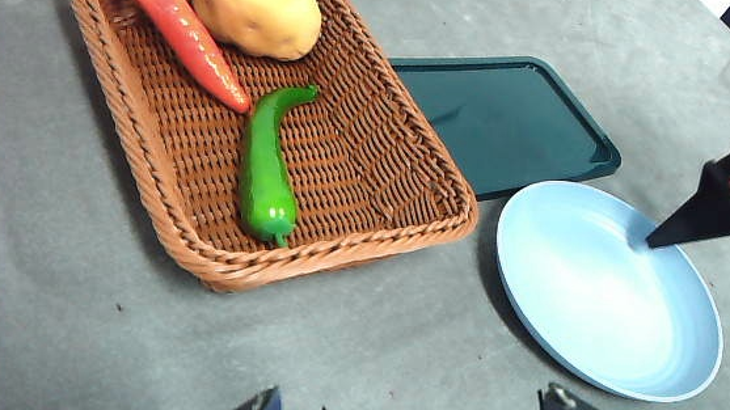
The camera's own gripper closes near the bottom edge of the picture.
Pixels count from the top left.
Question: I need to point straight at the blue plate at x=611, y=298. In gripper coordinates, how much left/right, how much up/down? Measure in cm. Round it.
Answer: Right: 16 centimetres, then down: 10 centimetres

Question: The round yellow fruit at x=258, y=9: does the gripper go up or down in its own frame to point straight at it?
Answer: Up

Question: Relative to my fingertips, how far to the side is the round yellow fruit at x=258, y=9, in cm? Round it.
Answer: Left: 11 centimetres

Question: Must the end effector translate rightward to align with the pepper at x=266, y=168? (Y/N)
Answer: N

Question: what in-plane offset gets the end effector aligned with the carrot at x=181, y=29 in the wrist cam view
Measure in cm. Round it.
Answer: Left: 15 centimetres, then up: 9 centimetres

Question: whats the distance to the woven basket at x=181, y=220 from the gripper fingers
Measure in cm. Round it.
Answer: 21 centimetres

